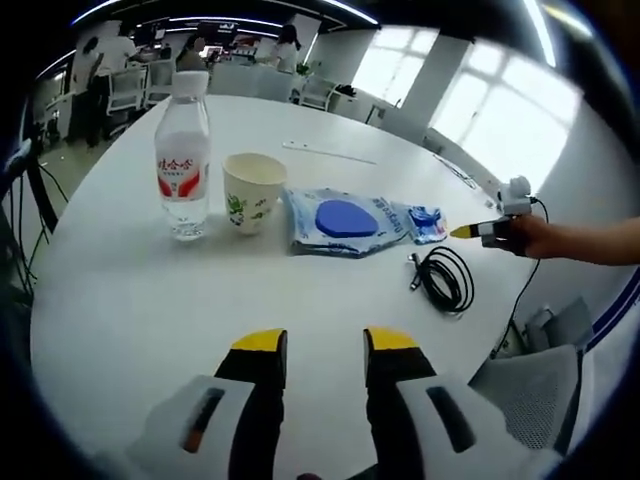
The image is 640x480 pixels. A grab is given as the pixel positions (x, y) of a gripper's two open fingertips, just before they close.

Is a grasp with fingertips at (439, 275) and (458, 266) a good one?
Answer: Yes

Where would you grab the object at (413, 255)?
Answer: [[434, 313], [446, 290]]

